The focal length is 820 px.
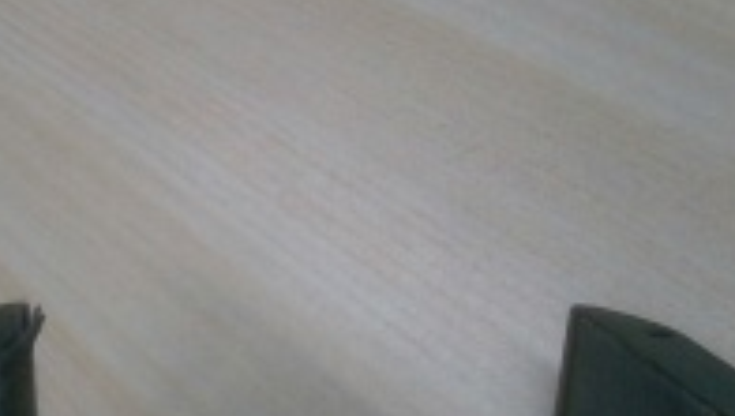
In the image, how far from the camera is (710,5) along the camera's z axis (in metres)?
0.14

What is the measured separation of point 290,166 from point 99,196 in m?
0.04

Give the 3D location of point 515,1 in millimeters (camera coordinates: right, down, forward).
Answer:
(24, -34, 148)

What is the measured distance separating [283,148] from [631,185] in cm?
5.5

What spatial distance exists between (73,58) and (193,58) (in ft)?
0.09

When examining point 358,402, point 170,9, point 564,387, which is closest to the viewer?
point 564,387

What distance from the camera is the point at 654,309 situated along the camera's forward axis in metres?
0.12

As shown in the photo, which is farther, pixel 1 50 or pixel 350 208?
pixel 1 50

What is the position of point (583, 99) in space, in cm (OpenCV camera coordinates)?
(3.2, -1.6, 13.7)

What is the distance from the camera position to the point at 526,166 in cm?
13.3

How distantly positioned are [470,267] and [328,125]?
36mm

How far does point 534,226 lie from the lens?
0.13 metres

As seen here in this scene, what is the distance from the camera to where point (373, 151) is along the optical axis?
0.14 metres

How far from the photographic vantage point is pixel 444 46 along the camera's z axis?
0.481ft

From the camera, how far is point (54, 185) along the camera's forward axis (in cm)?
14.7

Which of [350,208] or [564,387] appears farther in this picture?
[350,208]

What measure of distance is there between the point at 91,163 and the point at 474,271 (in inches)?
2.86

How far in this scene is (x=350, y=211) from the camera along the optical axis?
0.13 m

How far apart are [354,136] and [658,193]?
0.05m

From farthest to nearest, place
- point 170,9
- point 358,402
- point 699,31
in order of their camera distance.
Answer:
point 170,9 → point 699,31 → point 358,402

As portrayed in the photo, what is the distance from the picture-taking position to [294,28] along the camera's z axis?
15.5 centimetres

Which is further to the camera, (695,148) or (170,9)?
(170,9)

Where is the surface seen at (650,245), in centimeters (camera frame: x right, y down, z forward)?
(3.9, 0.6, 12.4)
